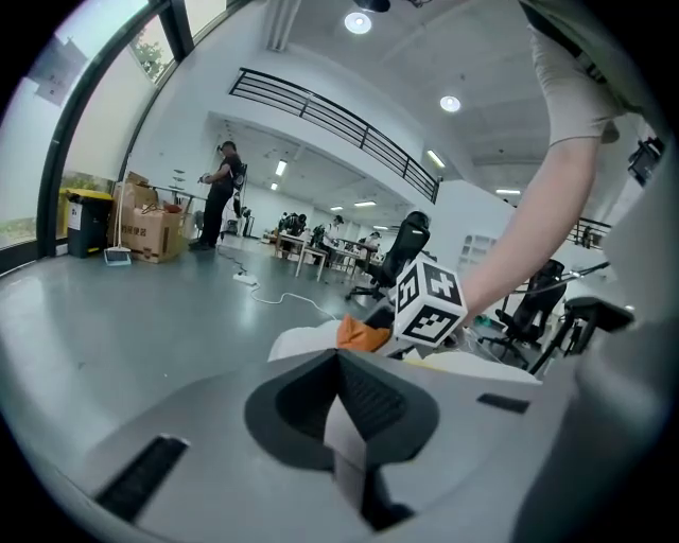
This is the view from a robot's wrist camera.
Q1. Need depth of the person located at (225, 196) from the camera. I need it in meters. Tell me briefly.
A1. The distance between the lens and the person located at (225, 196) is 1.99m.

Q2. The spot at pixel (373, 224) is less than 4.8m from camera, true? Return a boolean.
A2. false

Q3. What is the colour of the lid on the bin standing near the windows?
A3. The lid of the bin is yellow.

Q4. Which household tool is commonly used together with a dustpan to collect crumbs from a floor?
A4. A broom or brush

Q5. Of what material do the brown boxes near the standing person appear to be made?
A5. Cardboard

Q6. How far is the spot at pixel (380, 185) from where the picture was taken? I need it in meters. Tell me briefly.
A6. The spot at pixel (380, 185) has a depth from the camera of 3.70m.

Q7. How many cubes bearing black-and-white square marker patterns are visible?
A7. One cube

